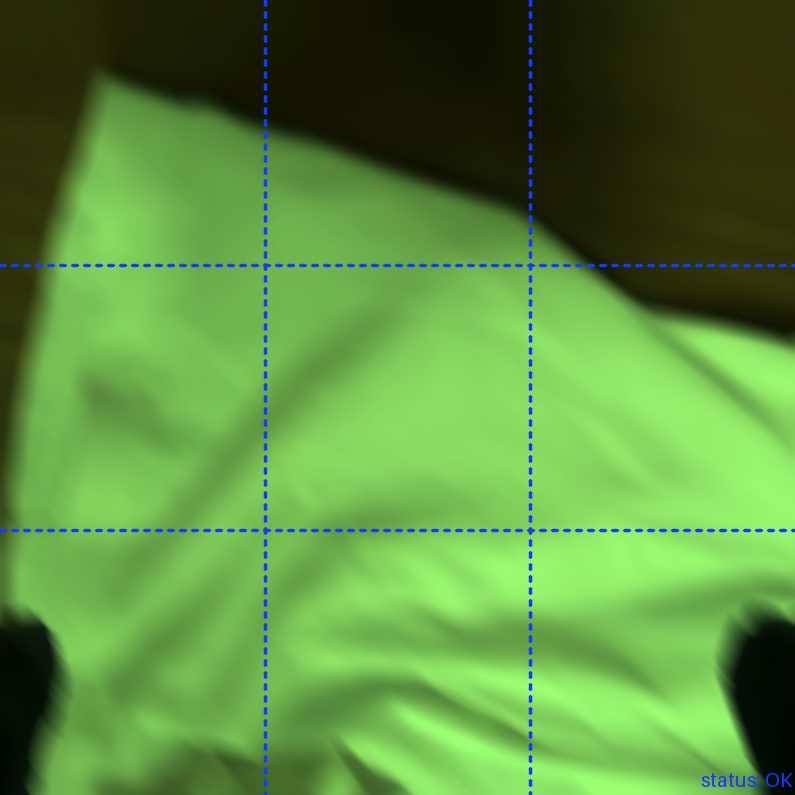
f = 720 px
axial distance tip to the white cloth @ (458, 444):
13.0 cm.
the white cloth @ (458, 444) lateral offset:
2.1 cm to the right.
